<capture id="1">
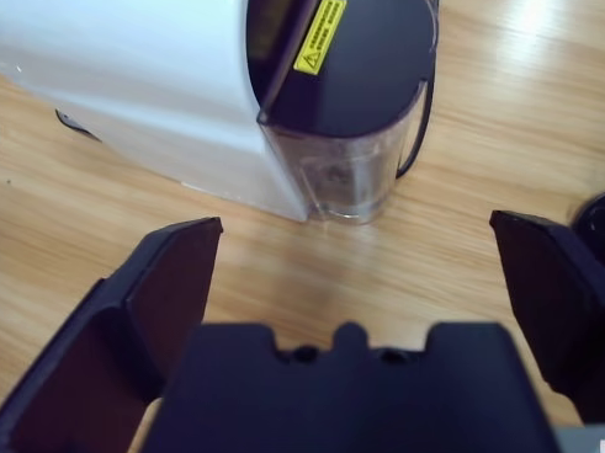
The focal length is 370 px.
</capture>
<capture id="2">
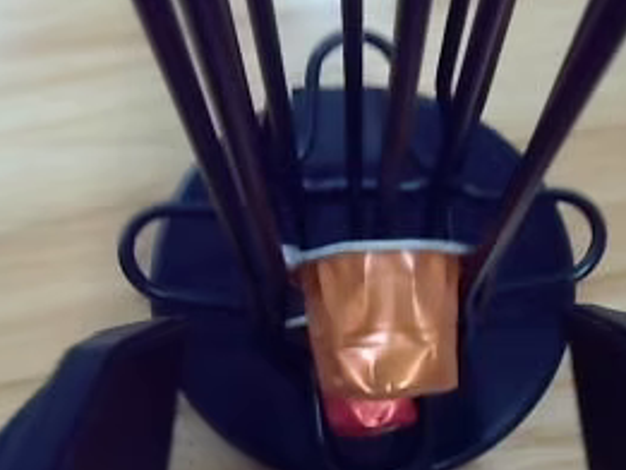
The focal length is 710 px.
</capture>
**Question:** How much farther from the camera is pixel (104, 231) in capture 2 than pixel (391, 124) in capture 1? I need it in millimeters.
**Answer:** 36mm

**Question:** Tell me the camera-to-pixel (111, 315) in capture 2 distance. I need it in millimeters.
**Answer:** 194mm

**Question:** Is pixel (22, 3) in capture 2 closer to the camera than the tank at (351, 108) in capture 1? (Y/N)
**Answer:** N

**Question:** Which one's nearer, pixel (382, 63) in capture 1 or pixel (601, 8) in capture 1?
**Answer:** Pixel (382, 63) in capture 1

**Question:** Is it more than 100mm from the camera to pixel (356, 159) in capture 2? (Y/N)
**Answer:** Y

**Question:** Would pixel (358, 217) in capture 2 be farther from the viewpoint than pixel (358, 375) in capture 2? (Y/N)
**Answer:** Y

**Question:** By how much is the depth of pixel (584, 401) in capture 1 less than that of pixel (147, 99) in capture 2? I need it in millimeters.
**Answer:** 147mm

